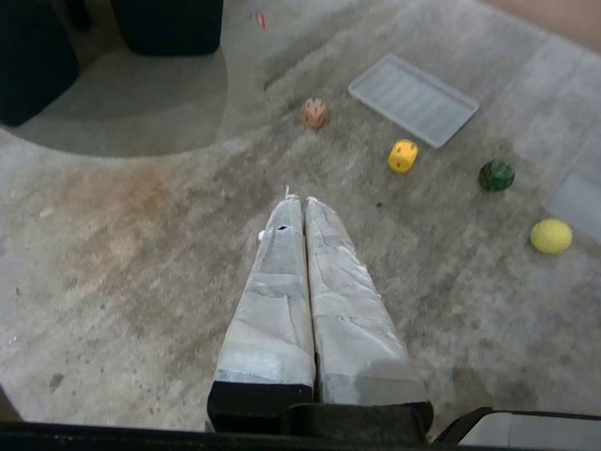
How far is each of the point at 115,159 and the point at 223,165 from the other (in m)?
0.24

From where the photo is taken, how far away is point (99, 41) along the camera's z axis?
1.05 metres

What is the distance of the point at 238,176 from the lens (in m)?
0.86

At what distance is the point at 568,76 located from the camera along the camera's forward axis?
3.618 feet

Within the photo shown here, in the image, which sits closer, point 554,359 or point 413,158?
point 554,359

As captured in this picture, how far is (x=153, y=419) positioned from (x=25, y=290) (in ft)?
1.13

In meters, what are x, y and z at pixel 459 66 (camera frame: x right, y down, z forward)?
(0.408, -0.411, 1.093)

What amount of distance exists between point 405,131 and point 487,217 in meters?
0.27

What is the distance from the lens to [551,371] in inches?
28.29

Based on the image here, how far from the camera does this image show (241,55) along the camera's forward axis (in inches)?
41.67

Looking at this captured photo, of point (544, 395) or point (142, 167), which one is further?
point (142, 167)

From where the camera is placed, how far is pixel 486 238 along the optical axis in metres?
0.84

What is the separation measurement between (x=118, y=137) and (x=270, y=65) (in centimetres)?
42.5

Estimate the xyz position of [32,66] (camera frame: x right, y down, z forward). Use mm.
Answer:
(-583, -346, 830)

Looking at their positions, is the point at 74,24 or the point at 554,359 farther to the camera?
the point at 74,24

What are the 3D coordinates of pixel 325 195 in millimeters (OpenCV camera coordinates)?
(49, -64, 866)

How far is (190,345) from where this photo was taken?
0.68 metres

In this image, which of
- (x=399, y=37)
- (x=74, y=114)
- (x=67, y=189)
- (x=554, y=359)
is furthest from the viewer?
(x=399, y=37)

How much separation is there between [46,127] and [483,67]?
1.10 metres

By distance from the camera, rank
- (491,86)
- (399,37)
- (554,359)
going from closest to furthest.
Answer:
(554,359), (491,86), (399,37)

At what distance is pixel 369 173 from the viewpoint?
0.90m

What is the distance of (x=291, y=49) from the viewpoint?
108.3 cm

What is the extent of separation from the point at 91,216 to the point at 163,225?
5.90 inches
